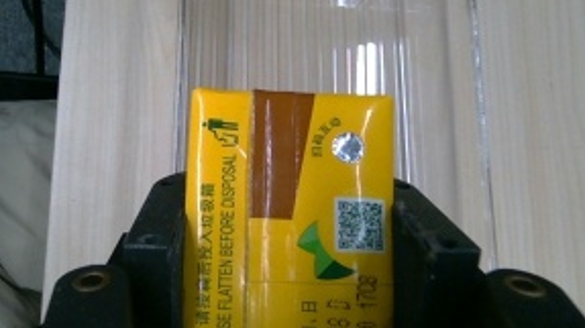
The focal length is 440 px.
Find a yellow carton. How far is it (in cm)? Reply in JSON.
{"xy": [288, 269], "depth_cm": 7.0}
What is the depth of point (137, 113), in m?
0.28
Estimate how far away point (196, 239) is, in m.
0.07
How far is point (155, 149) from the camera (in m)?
0.28
